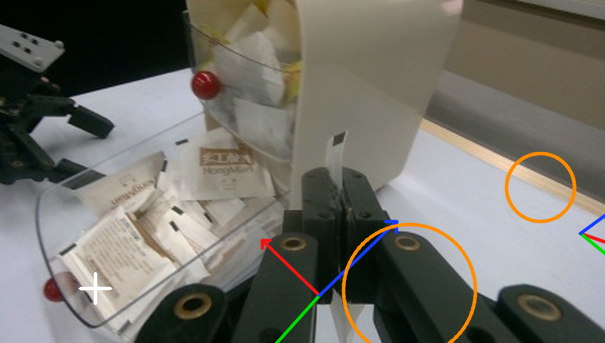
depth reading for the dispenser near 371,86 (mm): 193
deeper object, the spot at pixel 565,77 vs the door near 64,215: spot at pixel 565,77
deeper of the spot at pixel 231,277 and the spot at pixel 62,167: spot at pixel 62,167
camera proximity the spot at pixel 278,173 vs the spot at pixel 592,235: spot at pixel 278,173
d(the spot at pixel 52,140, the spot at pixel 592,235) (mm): 581
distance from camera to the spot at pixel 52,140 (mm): 343
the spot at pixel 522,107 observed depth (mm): 1714
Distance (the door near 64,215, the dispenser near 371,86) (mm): 273
